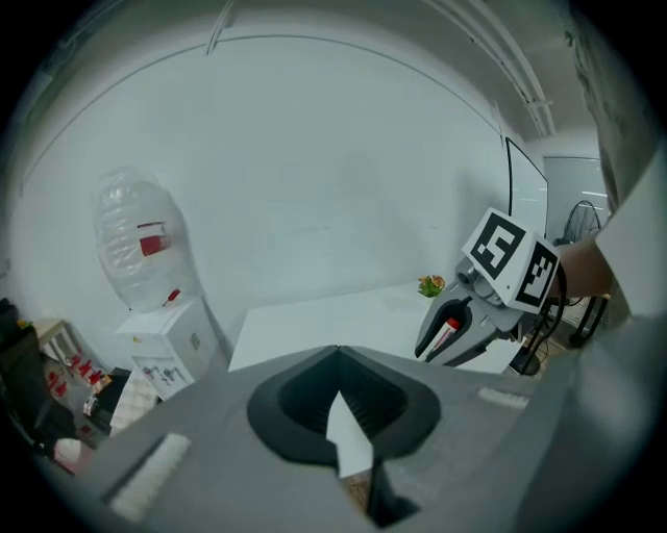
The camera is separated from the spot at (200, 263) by 53.3 cm.
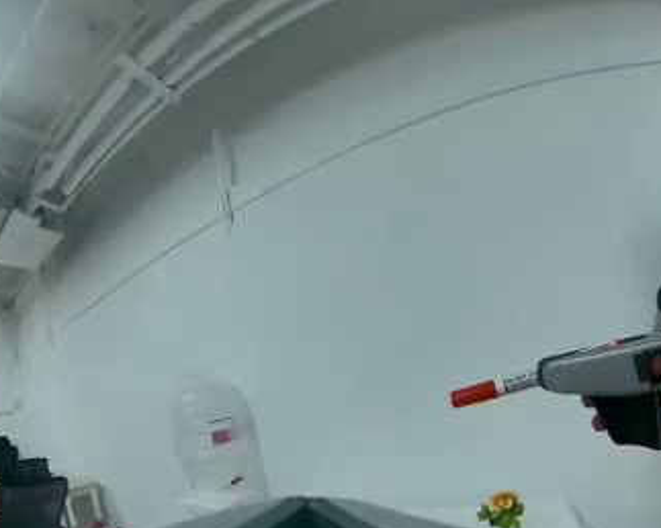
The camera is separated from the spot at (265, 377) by 116.9 cm.
